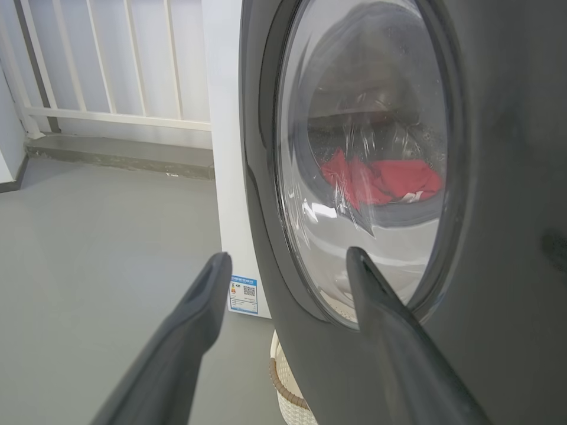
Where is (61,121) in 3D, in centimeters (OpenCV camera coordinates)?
(-102.8, -42.3, 134.4)

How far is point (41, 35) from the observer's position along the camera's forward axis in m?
1.10

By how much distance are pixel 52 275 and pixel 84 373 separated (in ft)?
1.17

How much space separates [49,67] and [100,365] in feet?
4.04

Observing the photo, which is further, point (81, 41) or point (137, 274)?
point (81, 41)

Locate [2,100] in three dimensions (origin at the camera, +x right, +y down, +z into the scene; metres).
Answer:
(-1.134, -0.455, 1.150)

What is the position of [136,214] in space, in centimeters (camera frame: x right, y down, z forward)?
(-52.6, 0.8, 105.3)

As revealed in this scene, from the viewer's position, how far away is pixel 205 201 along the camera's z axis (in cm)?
113.9

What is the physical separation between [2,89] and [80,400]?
1.31 metres

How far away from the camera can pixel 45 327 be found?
63.9 cm

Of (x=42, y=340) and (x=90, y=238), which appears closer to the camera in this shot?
(x=42, y=340)

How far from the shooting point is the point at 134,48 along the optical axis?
106.2 cm

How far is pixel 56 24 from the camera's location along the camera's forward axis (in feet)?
3.50

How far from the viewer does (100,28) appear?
3.458 feet

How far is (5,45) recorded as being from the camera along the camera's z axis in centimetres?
111.5

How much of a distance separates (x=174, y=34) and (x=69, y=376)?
1.05 metres

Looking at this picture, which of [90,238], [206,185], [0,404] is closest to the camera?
[0,404]

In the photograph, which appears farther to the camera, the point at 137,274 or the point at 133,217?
the point at 133,217

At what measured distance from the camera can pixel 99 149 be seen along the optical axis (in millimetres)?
1302

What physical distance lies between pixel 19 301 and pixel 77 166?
91.1 centimetres

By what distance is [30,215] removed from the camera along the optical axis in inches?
41.14

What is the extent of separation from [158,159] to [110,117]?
28.3 centimetres

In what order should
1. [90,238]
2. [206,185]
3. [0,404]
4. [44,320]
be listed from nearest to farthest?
[0,404] → [44,320] → [90,238] → [206,185]
